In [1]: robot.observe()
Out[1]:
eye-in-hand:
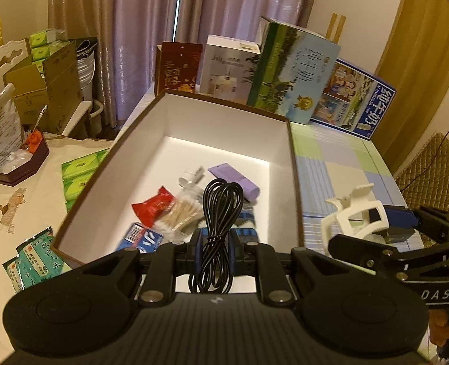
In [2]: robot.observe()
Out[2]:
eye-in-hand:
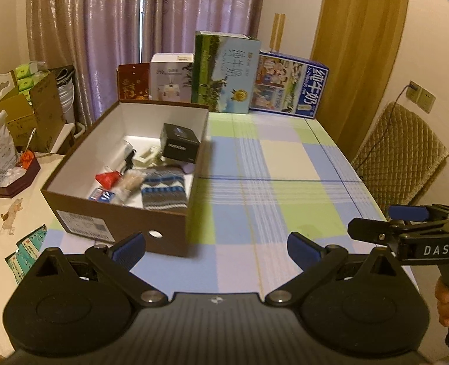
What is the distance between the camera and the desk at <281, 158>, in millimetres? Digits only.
586
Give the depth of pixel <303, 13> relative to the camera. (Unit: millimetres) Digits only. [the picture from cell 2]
686
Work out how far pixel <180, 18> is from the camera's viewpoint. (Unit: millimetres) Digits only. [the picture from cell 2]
1151
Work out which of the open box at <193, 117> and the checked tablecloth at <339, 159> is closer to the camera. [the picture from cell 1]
open box
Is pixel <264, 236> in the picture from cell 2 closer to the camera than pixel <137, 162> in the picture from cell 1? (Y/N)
N
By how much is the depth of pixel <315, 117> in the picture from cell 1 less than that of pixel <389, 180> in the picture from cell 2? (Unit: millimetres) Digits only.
163
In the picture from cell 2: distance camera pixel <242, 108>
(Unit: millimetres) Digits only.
729
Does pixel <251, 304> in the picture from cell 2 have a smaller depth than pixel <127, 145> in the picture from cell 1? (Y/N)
Y
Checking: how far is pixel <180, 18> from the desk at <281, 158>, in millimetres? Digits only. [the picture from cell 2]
1266
